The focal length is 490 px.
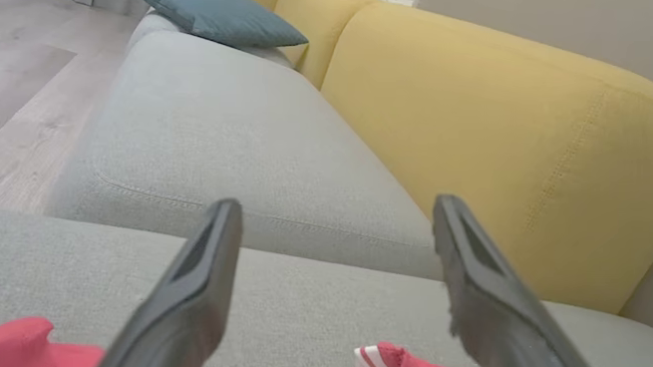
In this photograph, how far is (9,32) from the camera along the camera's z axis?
2.090 m

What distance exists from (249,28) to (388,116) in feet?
2.478

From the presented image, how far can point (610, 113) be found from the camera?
66.1cm

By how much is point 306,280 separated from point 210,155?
0.301 meters

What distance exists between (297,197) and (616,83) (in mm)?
481

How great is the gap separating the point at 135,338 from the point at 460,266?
5.4 cm

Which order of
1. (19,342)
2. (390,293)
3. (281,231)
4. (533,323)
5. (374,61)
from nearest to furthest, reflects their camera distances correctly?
(533,323)
(19,342)
(390,293)
(281,231)
(374,61)

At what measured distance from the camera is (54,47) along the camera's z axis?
7.031ft

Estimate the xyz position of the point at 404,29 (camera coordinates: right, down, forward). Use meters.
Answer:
(0.197, -0.389, 1.215)

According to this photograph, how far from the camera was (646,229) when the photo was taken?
0.740m

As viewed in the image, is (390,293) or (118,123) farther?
(118,123)

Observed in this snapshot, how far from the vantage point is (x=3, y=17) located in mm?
2289

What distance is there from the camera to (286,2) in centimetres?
251.1

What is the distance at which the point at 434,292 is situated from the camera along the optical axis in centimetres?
52.5

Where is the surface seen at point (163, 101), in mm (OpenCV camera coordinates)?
(-276, -139, 824)

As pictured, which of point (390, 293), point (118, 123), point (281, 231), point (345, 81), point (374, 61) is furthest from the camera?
point (345, 81)

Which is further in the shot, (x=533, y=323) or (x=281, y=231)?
(x=281, y=231)

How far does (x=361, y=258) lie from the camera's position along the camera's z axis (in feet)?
2.255

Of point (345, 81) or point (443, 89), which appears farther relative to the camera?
point (345, 81)

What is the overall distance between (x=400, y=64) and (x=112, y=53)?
1.786m

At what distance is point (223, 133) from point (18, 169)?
0.680 meters

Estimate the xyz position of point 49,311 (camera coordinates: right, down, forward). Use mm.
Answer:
(-176, 81, 310)

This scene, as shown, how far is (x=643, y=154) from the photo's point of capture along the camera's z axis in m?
0.677
